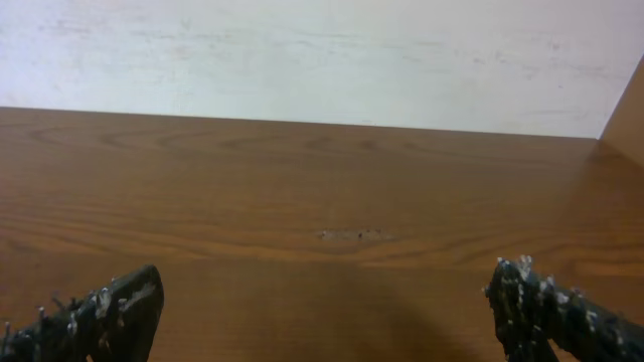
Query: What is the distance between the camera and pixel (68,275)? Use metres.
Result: approx. 0.291 metres
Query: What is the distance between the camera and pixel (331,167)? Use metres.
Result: approx. 0.473 metres
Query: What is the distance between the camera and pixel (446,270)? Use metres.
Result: approx. 0.318 metres
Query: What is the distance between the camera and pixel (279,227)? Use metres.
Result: approx. 0.358 metres
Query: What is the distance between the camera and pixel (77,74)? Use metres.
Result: approx. 0.560 metres
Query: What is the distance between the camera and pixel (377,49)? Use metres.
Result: approx. 0.539 metres
